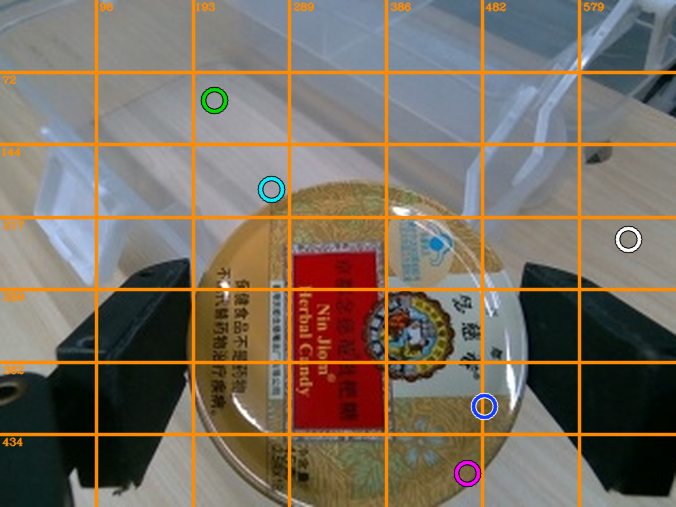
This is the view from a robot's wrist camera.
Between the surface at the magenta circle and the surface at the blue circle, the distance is twelve millimetres.
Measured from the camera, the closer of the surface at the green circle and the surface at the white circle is the surface at the white circle.
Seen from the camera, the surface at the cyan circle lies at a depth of three hundred thirty-two millimetres.
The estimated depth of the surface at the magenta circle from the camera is eighty millimetres.
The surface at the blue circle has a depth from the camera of eighty-four millimetres.
